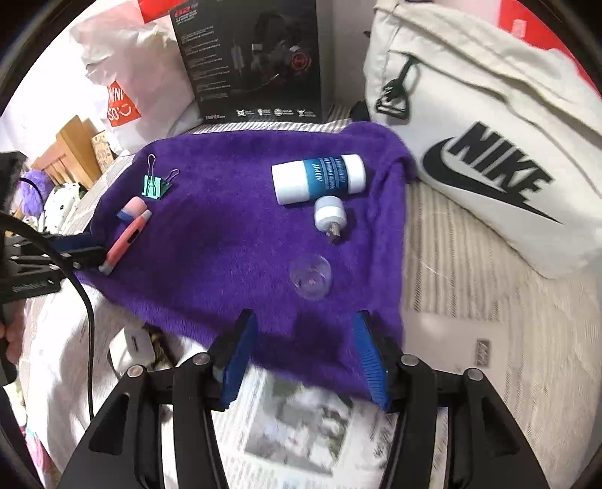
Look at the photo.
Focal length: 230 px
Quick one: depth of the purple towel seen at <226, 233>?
195 mm.
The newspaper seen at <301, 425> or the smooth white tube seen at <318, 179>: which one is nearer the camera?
The newspaper.
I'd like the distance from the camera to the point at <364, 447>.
105 mm.
